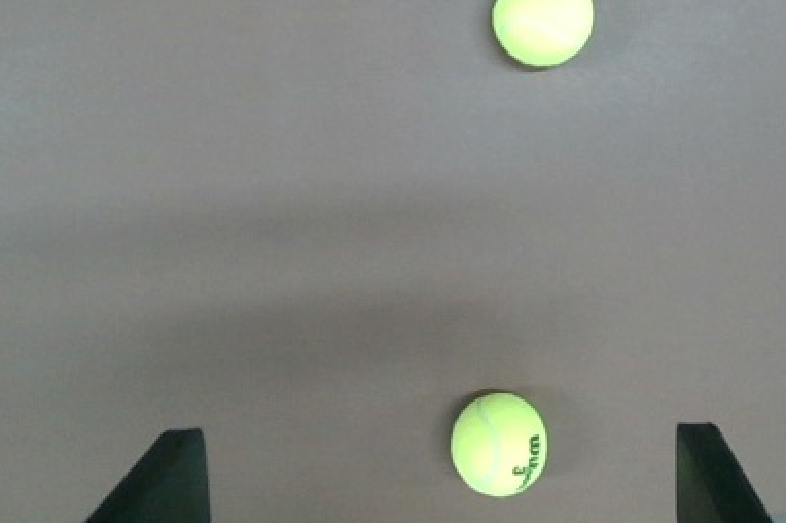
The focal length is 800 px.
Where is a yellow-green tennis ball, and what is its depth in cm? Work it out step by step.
Location: (501, 443)
Endpoints: (498, 394), (498, 497)
Apparent size = 497 − 394 = 103 px
True size ≈ 6.5 cm
Depth = focal length × true size ÷ apparent size = 800 × 6.5 ÷ 103 = 50.5 cm
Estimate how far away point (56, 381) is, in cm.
57.3
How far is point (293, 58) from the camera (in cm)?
56.4
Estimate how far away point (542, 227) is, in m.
0.572
